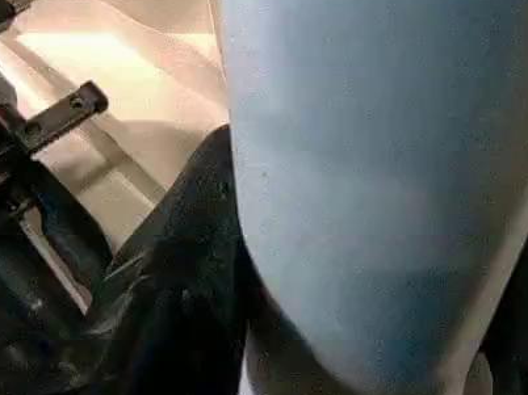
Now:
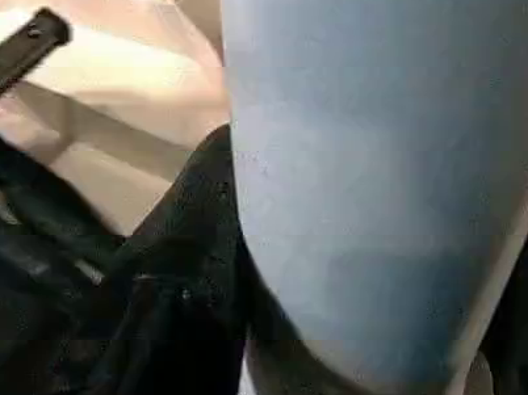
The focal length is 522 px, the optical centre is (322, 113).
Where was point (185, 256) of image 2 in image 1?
on the gripper
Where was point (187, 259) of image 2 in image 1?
on the gripper
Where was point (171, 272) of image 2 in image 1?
on the gripper
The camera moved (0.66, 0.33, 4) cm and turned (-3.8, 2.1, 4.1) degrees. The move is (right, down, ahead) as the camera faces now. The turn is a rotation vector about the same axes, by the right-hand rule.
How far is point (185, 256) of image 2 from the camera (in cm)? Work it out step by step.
Same point in image 1: it moves with the camera, so can't triangulate
Depth ≈ 6.1 cm
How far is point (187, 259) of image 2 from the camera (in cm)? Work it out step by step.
Same point in image 1: it moves with the camera, so can't triangulate
Depth ≈ 6.1 cm
